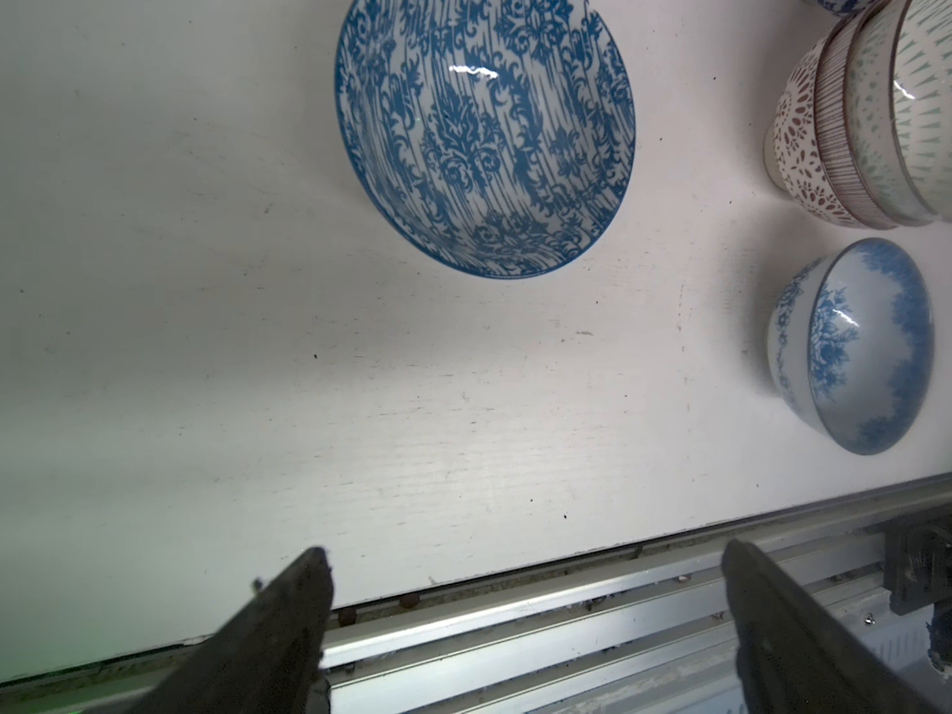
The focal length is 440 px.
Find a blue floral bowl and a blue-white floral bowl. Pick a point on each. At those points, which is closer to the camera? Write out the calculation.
Blue floral bowl: at (482, 80), depth ≈ 20.5 cm
Blue-white floral bowl: at (852, 317), depth ≈ 30.1 cm
Compare the depths: 20.5 < 30.1
Closer to the camera: blue floral bowl
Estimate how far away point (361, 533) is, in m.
0.204
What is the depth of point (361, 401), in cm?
20.2
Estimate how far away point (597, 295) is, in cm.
24.8
